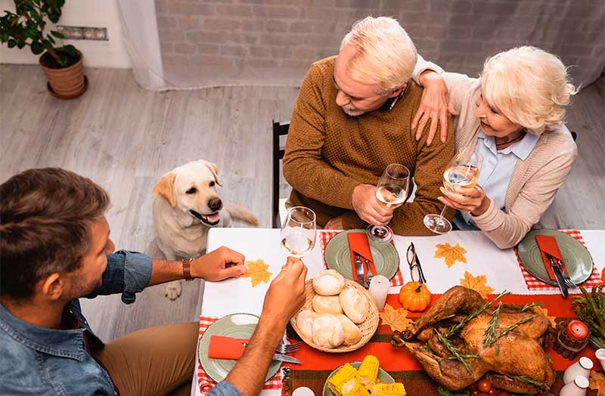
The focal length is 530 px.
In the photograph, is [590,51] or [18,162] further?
[590,51]

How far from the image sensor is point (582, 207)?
3469 millimetres

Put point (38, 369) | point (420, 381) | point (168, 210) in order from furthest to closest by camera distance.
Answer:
point (168, 210) > point (420, 381) > point (38, 369)

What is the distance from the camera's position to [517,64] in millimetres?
1822

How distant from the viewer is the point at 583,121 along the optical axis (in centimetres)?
403

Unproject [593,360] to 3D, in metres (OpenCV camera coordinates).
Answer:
(0.89, 0.50, 1.63)

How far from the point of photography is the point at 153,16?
3723mm

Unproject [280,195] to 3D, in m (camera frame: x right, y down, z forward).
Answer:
(-0.14, -0.02, 3.38)

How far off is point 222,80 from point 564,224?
2.64 m

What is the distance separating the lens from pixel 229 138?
3746mm

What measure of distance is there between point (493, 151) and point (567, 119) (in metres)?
2.41

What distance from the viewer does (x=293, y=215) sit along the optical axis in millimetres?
1530

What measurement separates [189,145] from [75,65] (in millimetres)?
981

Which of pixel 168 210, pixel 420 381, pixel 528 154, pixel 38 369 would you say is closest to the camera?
pixel 38 369

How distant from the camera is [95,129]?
3.68 meters

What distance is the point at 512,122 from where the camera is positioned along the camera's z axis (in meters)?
1.89

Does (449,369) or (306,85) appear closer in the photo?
(449,369)

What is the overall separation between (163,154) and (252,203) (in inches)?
28.9

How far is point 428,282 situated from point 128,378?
42.4 inches

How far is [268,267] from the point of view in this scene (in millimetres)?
1799

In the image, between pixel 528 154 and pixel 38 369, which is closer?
pixel 38 369

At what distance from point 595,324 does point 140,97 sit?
131 inches

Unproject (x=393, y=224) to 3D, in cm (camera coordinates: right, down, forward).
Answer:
(34, 10, 200)
